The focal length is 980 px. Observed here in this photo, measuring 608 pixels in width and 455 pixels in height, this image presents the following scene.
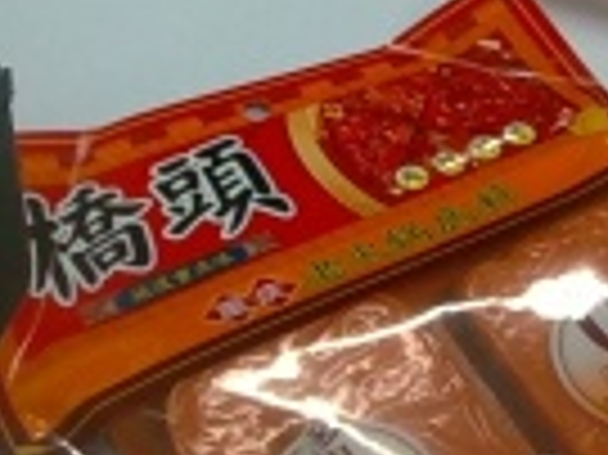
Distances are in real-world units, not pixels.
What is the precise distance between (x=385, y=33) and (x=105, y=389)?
0.484ft

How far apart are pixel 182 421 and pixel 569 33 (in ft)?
0.589

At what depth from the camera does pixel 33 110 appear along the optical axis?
0.914 ft

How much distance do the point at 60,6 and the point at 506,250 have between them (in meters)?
0.163

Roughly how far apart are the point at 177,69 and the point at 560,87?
0.113m

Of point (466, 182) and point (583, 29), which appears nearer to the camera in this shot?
point (466, 182)

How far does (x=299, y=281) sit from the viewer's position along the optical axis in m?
0.231

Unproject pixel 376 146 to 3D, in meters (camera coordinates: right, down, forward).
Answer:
(0.020, -0.022, 0.265)

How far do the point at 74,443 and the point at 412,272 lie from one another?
82mm

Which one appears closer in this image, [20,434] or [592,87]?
[20,434]

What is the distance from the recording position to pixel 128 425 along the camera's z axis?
0.208 metres

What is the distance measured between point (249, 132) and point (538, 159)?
78 mm

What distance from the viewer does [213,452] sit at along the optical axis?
0.652ft

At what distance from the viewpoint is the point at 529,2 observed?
0.291 m

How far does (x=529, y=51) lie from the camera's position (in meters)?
0.287

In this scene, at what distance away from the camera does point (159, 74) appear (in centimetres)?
28.9

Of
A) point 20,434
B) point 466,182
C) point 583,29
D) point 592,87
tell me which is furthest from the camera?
point 583,29

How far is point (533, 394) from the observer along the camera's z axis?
0.678ft

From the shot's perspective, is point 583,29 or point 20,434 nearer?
point 20,434

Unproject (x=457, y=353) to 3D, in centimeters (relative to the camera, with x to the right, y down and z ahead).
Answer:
(3.3, 2.7, 21.3)

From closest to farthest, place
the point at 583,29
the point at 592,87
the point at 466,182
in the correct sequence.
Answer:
the point at 466,182 < the point at 592,87 < the point at 583,29

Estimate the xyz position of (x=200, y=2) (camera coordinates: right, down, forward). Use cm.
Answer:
(-3.3, -7.2, 30.9)

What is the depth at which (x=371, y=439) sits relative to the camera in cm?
20.0
